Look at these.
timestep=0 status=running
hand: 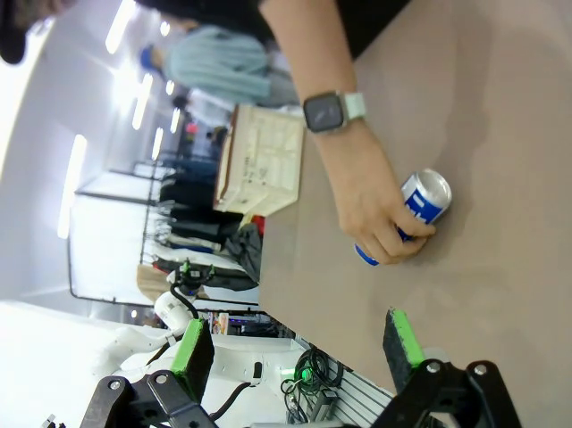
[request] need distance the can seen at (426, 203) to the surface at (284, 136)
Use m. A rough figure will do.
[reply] Looks like 0.6 m.
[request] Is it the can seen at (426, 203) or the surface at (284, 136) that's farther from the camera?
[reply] The surface at (284, 136) is the farther one.
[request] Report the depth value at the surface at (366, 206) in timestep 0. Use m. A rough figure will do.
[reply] Somewhere near 0.4 m.
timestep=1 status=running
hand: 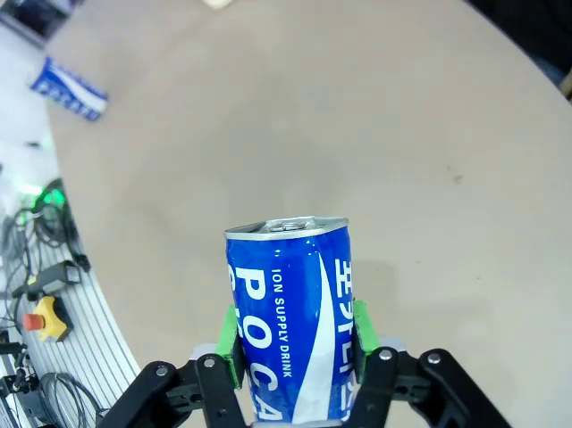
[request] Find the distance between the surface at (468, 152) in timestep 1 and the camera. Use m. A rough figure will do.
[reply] Somewhere near 0.3 m.
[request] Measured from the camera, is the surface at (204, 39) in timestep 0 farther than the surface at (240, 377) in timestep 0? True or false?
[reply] true
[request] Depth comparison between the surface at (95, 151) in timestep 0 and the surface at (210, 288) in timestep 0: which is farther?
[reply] The surface at (95, 151) in timestep 0 is the farther one.
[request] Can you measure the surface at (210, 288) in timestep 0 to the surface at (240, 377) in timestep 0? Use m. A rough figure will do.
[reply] I'd say 1.4 m.
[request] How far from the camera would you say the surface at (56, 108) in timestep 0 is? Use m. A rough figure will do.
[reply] 2.3 m, roughly.
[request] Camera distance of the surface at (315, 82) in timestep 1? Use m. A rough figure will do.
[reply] 0.3 m or so.
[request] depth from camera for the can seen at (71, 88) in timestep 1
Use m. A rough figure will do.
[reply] Roughly 0.4 m from the viewpoint.
